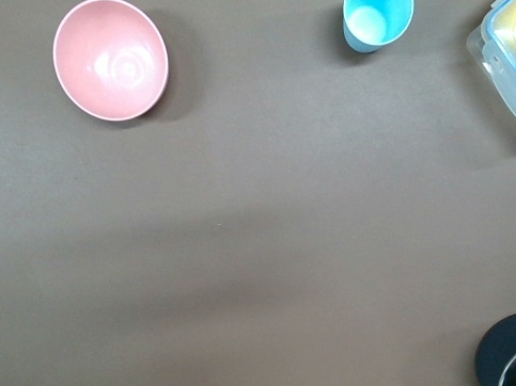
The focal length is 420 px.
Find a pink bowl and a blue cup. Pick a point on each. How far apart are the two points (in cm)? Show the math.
Pink bowl: pixel (110, 49), depth ≈ 51.1 cm
Blue cup: pixel (375, 19), depth ≈ 51.3 cm
Gap in the image plane ≈ 33.3 cm
Depth gap = 51.3 − 51.1 = 0.2 cm
Straight-line distance = √(gap in the image plane² + depth gap²) = √(33.3² + 0.2²) = 33.3 cm
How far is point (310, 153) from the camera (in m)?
0.553
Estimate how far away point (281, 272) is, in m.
0.592
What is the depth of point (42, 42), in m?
0.521
